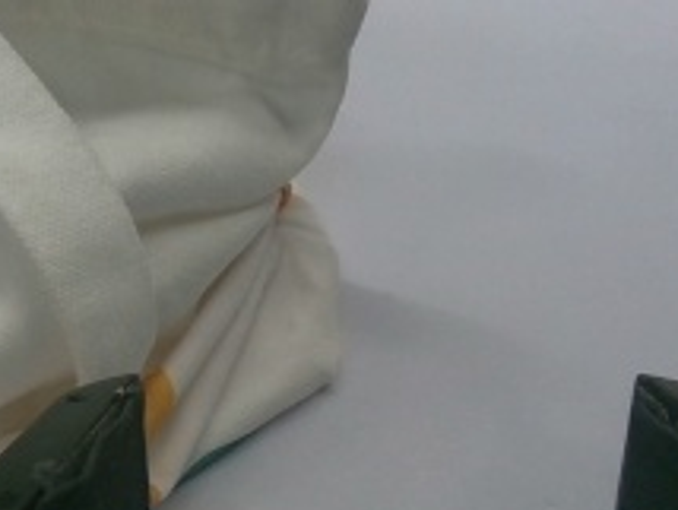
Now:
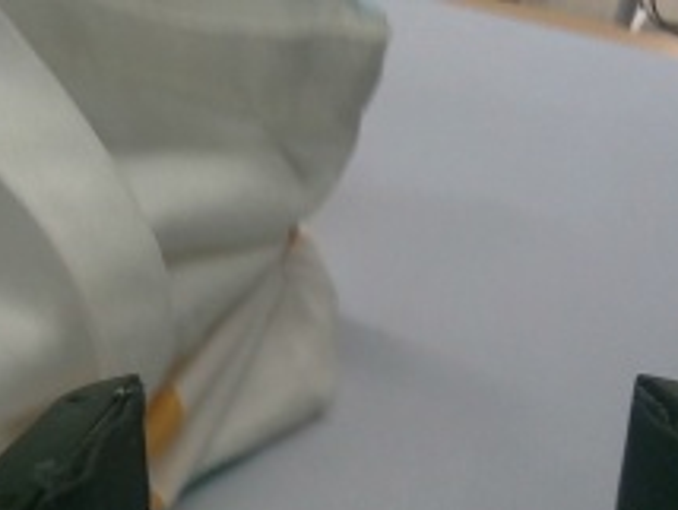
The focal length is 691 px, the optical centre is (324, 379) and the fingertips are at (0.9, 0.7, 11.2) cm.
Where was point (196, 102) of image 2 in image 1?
[166, 53]
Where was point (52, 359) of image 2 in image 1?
[20, 348]
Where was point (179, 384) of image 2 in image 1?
[169, 366]
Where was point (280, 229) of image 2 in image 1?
[269, 188]
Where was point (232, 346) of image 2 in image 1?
[226, 321]
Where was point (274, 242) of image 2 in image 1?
[263, 202]
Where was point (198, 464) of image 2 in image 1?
[195, 449]
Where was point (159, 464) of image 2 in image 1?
[156, 455]
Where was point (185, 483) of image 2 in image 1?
[182, 471]
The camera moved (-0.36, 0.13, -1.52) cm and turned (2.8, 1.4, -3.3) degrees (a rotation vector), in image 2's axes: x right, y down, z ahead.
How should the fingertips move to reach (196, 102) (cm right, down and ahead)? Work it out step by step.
Same point in image 1: (166, 53)
Lens distortion: small
Corrected for the turn = (166, 53) rotated by (-2.8, -1.4, 3.3) degrees = (170, 83)
Disparity in x = 170 - 196 = -26 px
Pixels from centre = 170 - 324 = -154 px
Depth = (focal length * move right - pixels from centre * move ahead) / disparity = (691 * (-0.36) - (-154) * (-1.52)) / (-26) = (-248.76 - 234.08) / (-26) = -482.84 / (-26) = 18.6 cm
Right of the camera = (x - centre x) * depth / focal length = (196 - 324) * 18.6 / 691 = -3.4 cm
Down from the camera = (y - centre y) * depth / focal length = (102 - 379) * 18.6 / 691 = -7.5 cm
From the fingertips = (right, down, depth) - fingertips = (-3.4, -7.5, 18.6) - (0.9, 0.7, 11.2) = (-4.3, -8.2, 7.4) cm
Between the fingers? no
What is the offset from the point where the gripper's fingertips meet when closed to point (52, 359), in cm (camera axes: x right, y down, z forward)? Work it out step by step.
Same point in image 1: (20, 348)
Lens distortion: small
Corrected for the turn = (20, 348) rotated by (-2.8, -1.4, 3.3) degrees = (1, 364)
Disparity in x = 1 - 52 = -51 px
Pixels from centre = 1 - 324 = -323 px
Depth = (focal length * move right - pixels from centre * move ahead) / disparity = (691 * (-0.36) - (-323) * (-1.52)) / (-51) = (-248.76 - 490.96) / (-51) = -739.72 / (-51) = 14.5 cm
Right of the camera = (x - centre x) * depth / focal length = (52 - 324) * 14.5 / 691 = -5.7 cm
Down from the camera = (y - centre y) * depth / focal length = (359 - 379) * 14.5 / 691 = -0.4 cm
From the fingertips = (right, down, depth) - fingertips = (-5.7, -0.4, 14.5) - (0.9, 0.7, 11.2) = (-6.6, -1.1, 3.3) cm
Between the fingers? no
